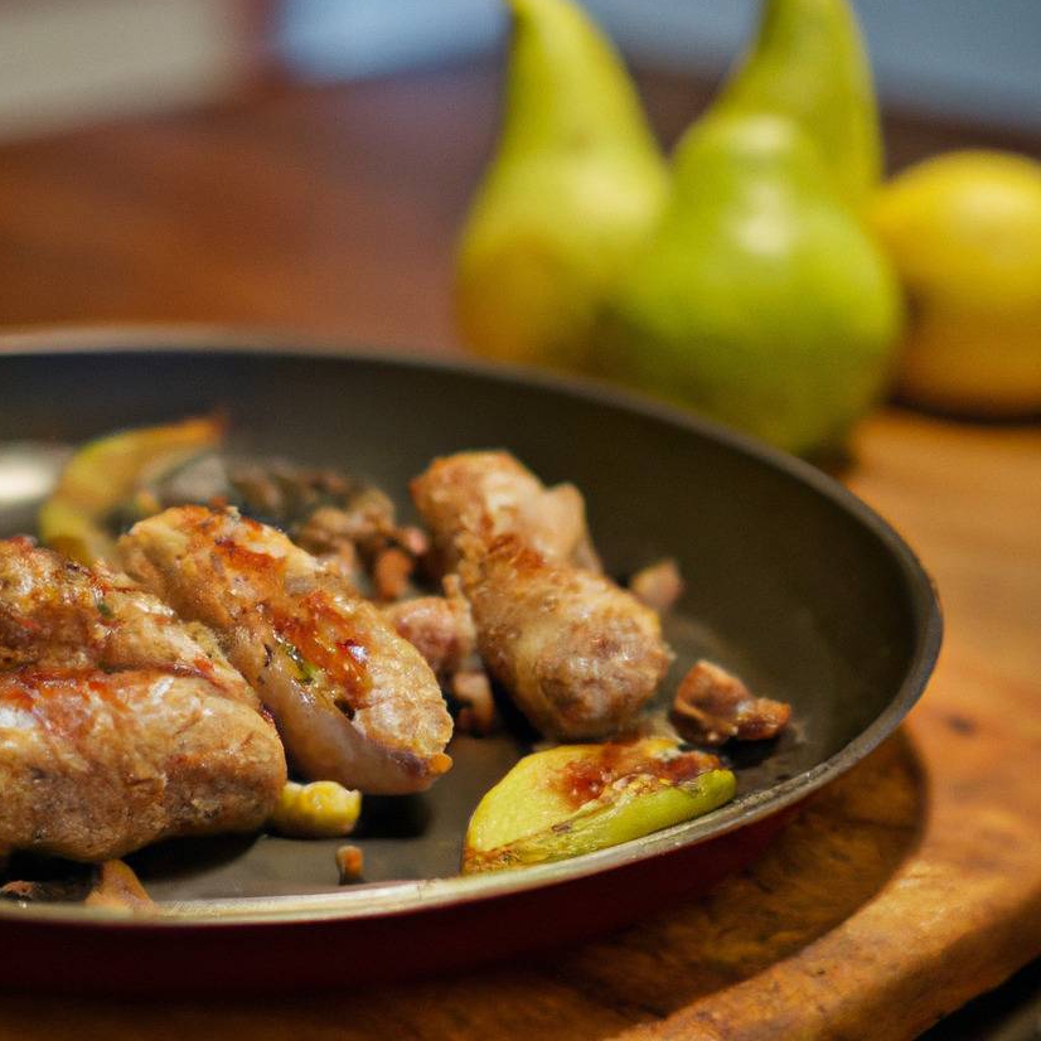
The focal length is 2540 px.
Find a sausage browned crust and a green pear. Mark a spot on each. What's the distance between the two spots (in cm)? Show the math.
Sausage browned crust: pixel (300, 648), depth ≈ 45.8 cm
Green pear: pixel (553, 187), depth ≈ 65.9 cm
Offset across the image ≈ 11.5 cm
Depth offset = 65.9 − 45.8 = 20.1 cm
Distance = √(offset across the image² + depth offset²) = √(11.5² + 20.1²) = 23.2 cm
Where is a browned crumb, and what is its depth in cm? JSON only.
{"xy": [724, 708], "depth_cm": 48.6}
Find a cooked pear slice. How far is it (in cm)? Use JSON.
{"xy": [592, 802], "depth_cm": 45.1}
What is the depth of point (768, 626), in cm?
52.7
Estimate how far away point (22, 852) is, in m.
0.44
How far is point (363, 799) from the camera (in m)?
0.46
